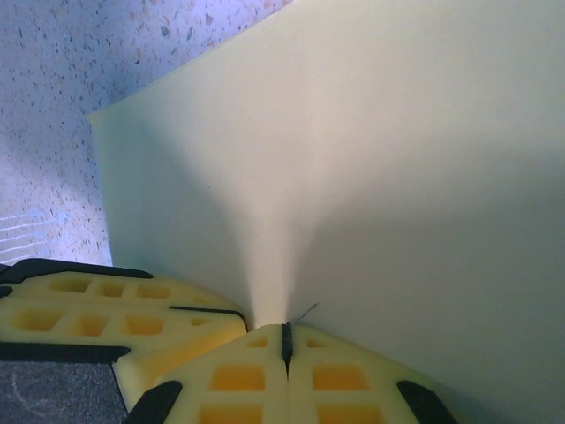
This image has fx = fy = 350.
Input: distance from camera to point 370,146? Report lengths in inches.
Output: 2.6 in or so.
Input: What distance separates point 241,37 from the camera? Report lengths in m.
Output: Approximately 0.083 m.
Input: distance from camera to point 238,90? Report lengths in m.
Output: Around 0.088 m.
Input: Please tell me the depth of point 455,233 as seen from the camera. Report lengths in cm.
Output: Depth: 6.0 cm.
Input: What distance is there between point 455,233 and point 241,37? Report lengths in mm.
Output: I get 65 mm.
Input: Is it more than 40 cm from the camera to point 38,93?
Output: No.
